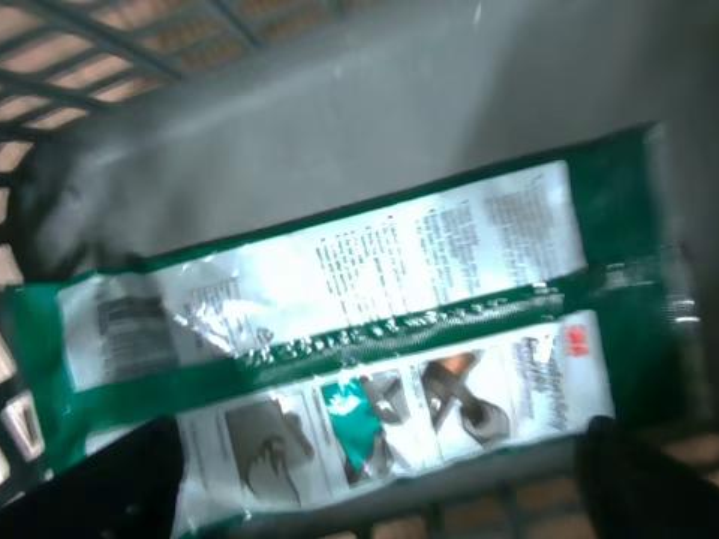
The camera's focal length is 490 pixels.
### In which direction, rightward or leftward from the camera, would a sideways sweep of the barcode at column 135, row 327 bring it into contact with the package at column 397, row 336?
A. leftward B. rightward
B. rightward

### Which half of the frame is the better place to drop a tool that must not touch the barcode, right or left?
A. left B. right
B. right

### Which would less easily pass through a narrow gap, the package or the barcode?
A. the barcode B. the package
B. the package

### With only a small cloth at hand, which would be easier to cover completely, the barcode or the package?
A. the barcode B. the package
A. the barcode

